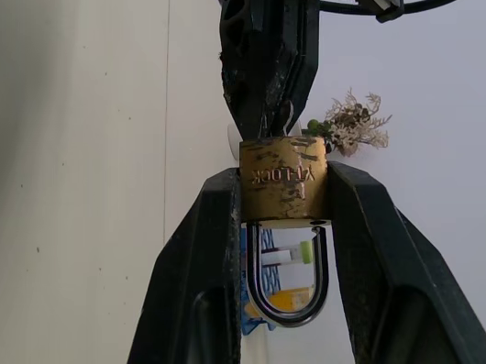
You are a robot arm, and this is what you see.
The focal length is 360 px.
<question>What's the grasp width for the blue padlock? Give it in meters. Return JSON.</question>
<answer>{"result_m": null}</answer>
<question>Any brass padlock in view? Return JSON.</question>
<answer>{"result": true}</answer>
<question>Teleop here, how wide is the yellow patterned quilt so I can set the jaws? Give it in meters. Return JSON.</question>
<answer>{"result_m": null}</answer>
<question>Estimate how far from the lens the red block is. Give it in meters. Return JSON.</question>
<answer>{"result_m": null}</answer>
